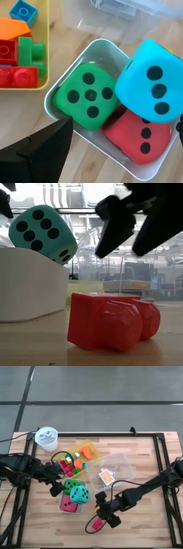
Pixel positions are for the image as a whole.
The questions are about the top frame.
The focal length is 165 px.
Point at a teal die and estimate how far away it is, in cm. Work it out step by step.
Pixel: (157, 88)
Edge pixels: (138, 115), (177, 56)
Span in pixels = sqrt((177 - 138)**2 + (115 - 56)**2) = 71 px
Physical span ~ 7.9 cm
Depth = focal length * physical span / span in pixels = 165 * 7.9 / 71 = 18.4 cm
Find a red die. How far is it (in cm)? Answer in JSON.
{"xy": [142, 134], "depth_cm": 24.5}
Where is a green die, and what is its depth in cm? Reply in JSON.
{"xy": [86, 96], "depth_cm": 22.8}
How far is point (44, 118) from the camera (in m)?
0.286
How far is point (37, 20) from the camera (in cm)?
30.0
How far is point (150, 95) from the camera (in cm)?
18.9
